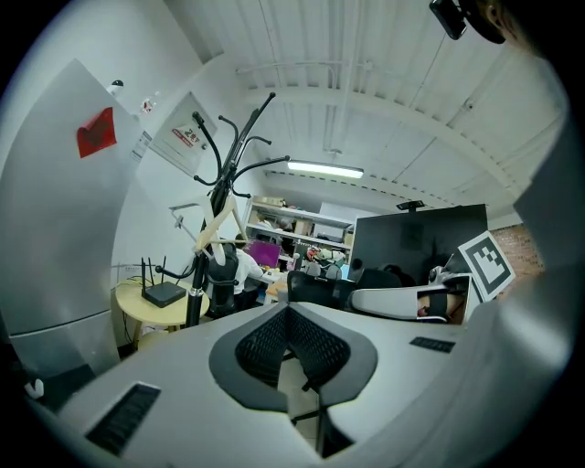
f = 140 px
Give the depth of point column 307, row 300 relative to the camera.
109.6 cm
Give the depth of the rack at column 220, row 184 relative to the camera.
42.5 cm
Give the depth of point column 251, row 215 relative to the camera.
261.7 cm
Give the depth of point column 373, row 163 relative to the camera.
212.6 cm
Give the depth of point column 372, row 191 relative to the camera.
297.0 cm
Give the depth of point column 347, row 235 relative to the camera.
233.4 cm
